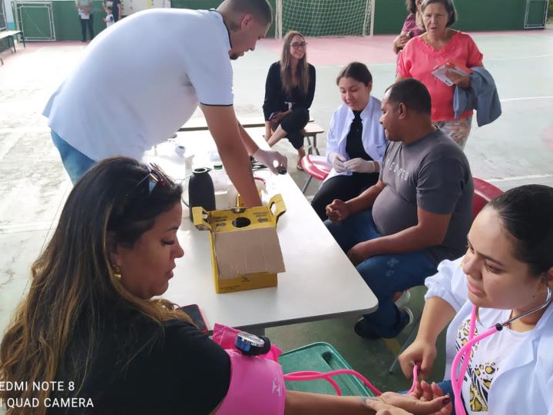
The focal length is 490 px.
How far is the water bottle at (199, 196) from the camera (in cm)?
199.6
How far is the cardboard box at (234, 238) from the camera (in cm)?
152.5
